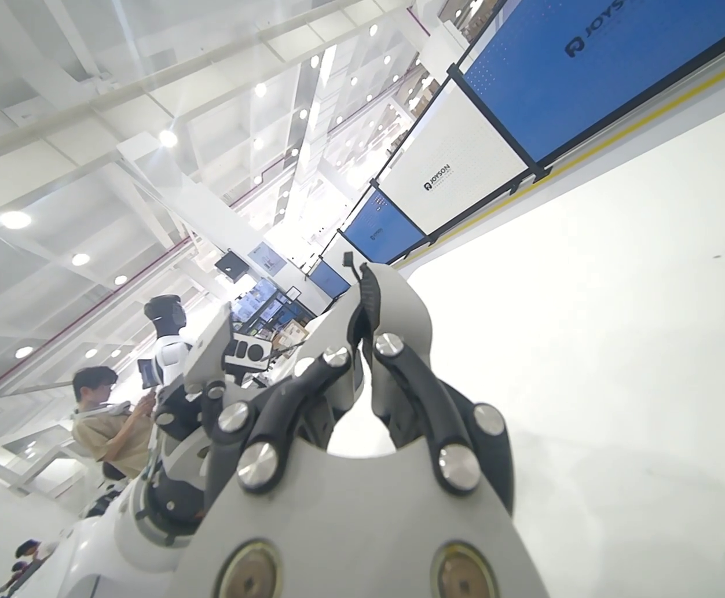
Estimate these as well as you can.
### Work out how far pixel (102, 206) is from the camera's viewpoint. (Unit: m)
5.61

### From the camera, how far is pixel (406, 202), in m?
3.05

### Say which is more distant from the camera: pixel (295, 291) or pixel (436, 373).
pixel (295, 291)

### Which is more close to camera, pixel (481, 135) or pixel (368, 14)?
pixel (481, 135)

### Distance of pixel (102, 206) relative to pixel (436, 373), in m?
8.03

